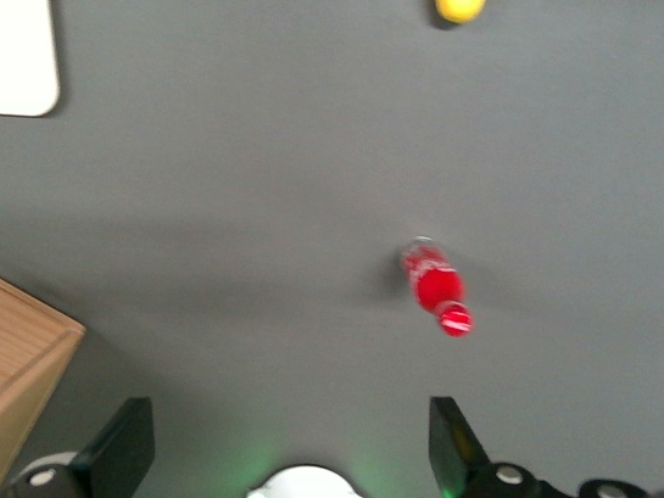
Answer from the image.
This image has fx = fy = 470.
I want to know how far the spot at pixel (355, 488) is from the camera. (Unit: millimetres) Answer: About 718mm.
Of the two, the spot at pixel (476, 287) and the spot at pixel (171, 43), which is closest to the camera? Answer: The spot at pixel (171, 43).
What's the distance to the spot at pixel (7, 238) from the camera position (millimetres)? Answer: About 575mm.
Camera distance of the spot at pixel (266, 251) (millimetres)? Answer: About 594mm.
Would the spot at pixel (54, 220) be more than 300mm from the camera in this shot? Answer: Yes.
